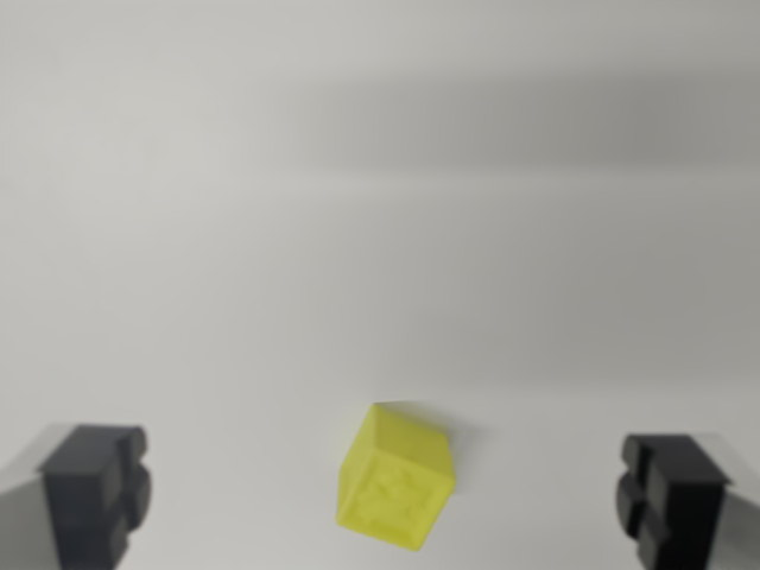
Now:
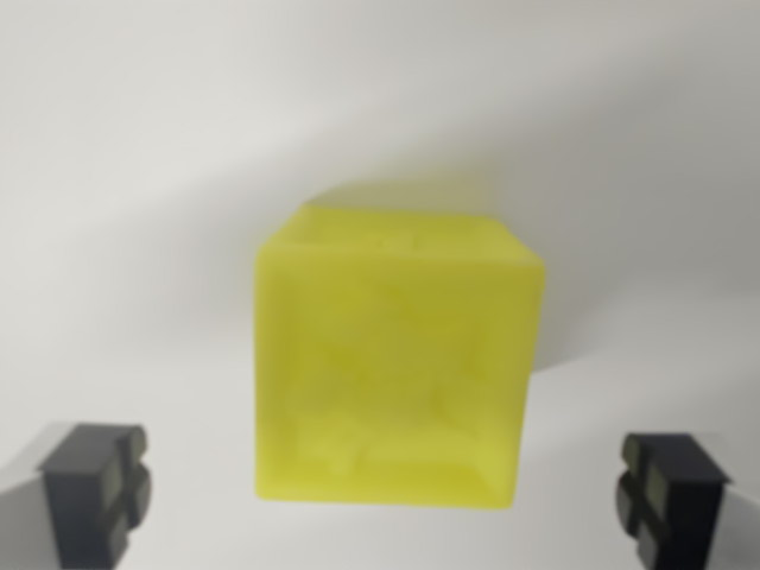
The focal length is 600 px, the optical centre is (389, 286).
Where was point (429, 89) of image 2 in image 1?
[436, 382]
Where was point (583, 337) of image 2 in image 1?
[460, 487]
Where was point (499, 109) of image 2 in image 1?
[459, 398]
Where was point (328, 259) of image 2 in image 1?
[391, 460]
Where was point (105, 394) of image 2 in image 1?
[257, 448]
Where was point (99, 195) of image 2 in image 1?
[294, 375]
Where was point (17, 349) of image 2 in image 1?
[229, 419]
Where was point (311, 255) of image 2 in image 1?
[387, 457]
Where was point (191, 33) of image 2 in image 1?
[358, 336]
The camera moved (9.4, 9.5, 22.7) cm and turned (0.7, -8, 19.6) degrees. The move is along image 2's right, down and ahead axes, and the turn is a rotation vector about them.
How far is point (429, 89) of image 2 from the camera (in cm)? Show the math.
In image 1: (436, 382)
Lens distortion: small
With the camera's turn undone = (436, 382) rotated by (-0.7, 8, -19.6) degrees = (552, 355)
Parallax in y = 355 - 89 = 266 px
Pixels from centre = 355 - 286 = 69 px
Depth = (focal length · move down - pixels from centre · move ahead) / parallax = (600 · 9.5 - 69 · 22.7) / 266 = (5700 - 1566.3) / 266 = 4133.7 / 266 = 15.5 cm
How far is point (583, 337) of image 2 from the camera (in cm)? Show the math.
In image 1: (460, 487)
Lens distortion: small
With the camera's turn undone = (460, 487) rotated by (-0.7, 8, -19.6) degrees = (614, 451)
Parallax in y = 451 - 337 = 114 px
Pixels from centre = 451 - 286 = 165 px
Depth = (focal length · move down - pixels from centre · move ahead) / parallax = (600 · 9.5 - 165 · 22.7) / 114 = (5700 - 3745.5) / 114 = 1954.5 / 114 = 17.1 cm
